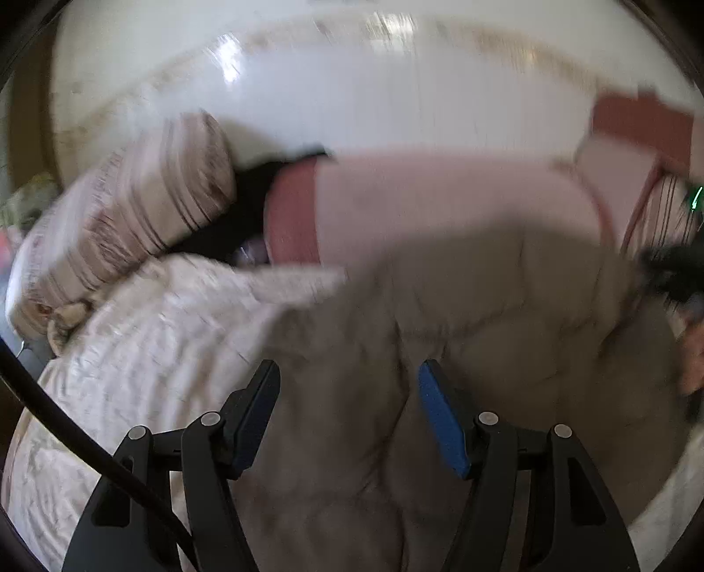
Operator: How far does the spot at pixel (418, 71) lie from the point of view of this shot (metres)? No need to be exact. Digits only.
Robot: 0.50
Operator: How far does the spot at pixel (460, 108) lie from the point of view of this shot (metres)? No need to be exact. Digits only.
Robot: 0.55
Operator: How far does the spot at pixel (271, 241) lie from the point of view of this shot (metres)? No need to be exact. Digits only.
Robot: 0.49
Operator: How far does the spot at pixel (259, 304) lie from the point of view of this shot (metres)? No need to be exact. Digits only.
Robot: 0.43
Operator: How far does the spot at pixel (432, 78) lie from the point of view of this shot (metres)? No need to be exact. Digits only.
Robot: 0.51
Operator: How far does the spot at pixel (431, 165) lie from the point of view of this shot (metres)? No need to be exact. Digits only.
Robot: 0.47
